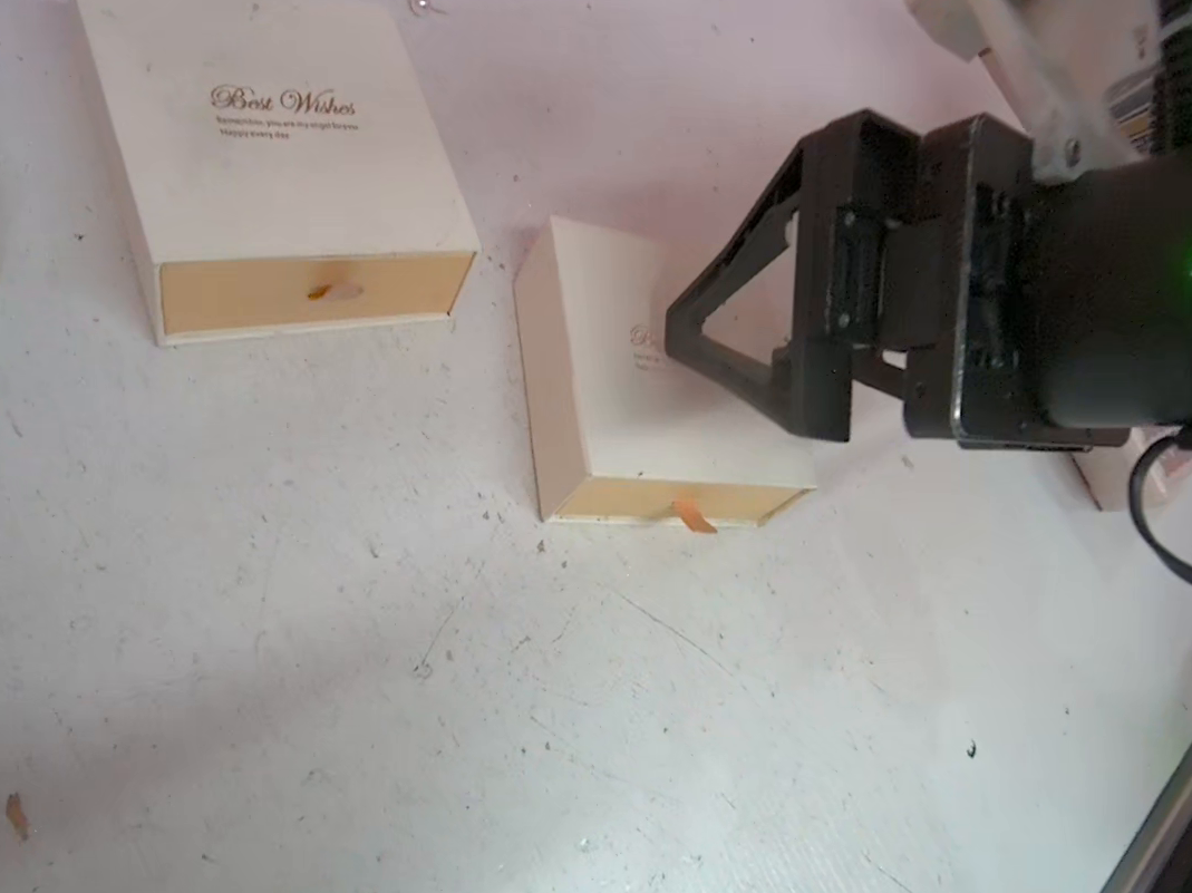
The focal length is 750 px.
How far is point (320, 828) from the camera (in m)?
0.19
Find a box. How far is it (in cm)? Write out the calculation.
Pixel: (300, 214)
Endpoints: (122, 171), (424, 100)
Size in the image = sqrt((424 - 122)**2 + (171 - 100)**2) = 310 px
Real size ~ 9.2 cm
Depth = focal length * real size / size in the image = 750 * 9.2 / 310 = 22.3 cm
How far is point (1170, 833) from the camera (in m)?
0.34
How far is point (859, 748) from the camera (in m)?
0.28
